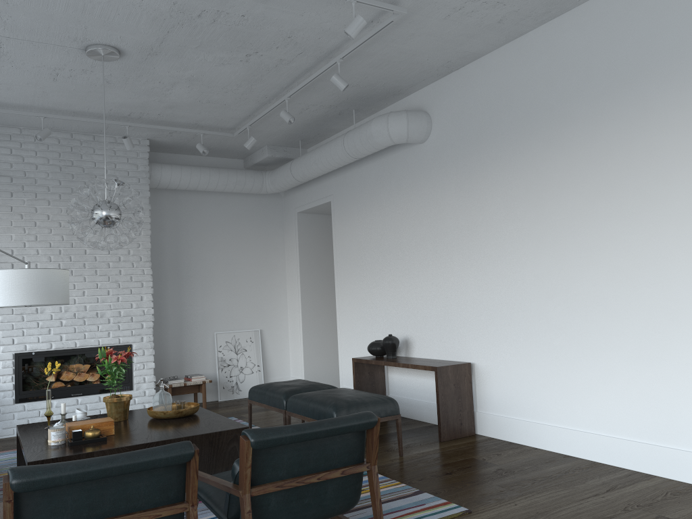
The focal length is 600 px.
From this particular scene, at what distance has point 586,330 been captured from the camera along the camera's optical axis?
4.25 metres

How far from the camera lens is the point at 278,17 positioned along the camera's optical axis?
4242 mm

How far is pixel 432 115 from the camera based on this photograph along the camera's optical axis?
5.68 m

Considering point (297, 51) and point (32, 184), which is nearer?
point (297, 51)

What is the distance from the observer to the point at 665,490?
352cm

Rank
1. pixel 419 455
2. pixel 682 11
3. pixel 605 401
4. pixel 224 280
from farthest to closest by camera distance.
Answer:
1. pixel 224 280
2. pixel 419 455
3. pixel 605 401
4. pixel 682 11

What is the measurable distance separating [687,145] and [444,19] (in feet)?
6.17

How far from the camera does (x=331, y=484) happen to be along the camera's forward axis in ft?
8.81

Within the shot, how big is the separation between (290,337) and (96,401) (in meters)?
2.72

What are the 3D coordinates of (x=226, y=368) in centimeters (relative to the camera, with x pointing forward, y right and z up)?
(782, -157, -142)

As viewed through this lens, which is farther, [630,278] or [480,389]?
[480,389]

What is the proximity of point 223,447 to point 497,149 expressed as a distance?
3151mm

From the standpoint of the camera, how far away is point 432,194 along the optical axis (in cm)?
569

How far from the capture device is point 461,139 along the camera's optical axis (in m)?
5.35

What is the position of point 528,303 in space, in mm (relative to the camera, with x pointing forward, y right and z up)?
(4697, 1433, -342)

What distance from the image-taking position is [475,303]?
521cm

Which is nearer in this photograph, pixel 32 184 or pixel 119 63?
pixel 119 63

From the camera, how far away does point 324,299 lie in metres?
8.29

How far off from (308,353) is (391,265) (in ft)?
7.82

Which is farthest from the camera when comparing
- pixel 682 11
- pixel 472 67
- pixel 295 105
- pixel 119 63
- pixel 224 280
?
pixel 224 280

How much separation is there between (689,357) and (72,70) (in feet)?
16.5

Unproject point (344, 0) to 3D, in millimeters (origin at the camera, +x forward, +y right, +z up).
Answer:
(4040, -11, 1747)

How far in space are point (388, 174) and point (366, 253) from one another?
0.94 m
